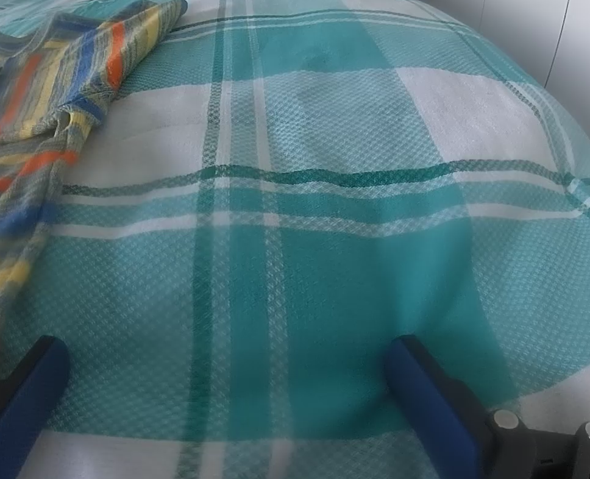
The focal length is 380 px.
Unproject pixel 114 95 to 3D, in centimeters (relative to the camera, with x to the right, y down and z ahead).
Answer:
(-9.6, -7.9, 17.6)

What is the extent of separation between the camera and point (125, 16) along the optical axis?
23.4 centimetres

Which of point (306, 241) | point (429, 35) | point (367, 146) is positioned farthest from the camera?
point (429, 35)

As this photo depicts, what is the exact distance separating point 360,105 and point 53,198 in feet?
0.468

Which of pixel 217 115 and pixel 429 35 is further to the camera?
pixel 429 35

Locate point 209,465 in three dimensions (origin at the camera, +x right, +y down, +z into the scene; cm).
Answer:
(-1.8, 5.4, 7.6)

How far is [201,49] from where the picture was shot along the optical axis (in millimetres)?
210

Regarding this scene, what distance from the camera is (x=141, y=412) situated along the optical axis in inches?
3.24

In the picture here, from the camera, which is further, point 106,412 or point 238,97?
point 238,97

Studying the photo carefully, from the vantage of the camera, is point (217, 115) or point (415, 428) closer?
point (415, 428)

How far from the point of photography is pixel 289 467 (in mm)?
78

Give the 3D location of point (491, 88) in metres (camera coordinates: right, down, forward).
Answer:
(0.119, -0.084, 0.185)

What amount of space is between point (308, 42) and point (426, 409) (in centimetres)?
21.0

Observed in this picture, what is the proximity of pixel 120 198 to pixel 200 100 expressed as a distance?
2.80 inches

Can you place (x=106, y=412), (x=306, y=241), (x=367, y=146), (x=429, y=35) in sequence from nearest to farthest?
1. (x=106, y=412)
2. (x=306, y=241)
3. (x=367, y=146)
4. (x=429, y=35)

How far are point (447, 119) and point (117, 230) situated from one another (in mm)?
153

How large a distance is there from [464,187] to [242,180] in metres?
0.087

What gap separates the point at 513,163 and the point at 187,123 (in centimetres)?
15.1

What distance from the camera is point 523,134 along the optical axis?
15.9 centimetres

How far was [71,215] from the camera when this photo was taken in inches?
4.78

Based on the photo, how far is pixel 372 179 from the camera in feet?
0.461

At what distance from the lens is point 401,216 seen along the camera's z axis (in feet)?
0.427

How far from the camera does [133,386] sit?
87 mm
